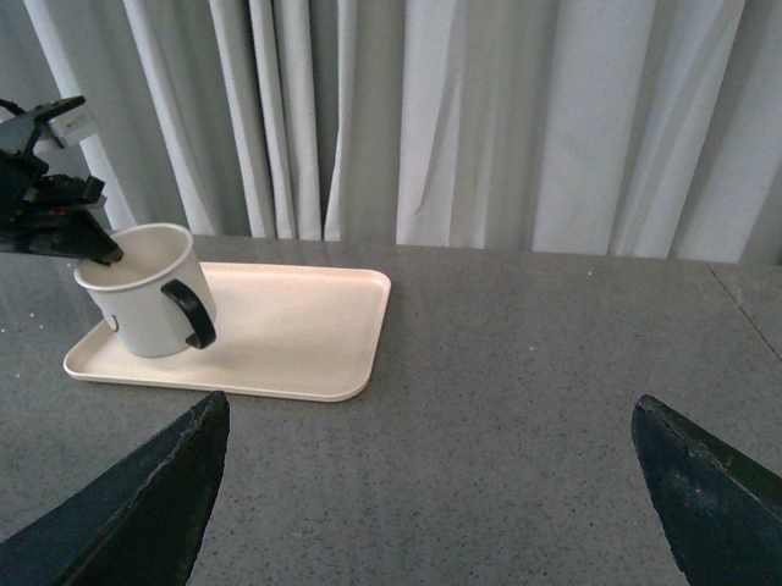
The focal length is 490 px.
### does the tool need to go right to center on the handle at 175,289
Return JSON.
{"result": false}

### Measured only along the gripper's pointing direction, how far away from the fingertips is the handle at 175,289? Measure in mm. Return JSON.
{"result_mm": 275}

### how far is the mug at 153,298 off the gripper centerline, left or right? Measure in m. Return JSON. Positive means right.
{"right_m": -0.206}

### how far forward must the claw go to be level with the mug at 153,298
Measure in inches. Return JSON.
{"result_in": 10.6}

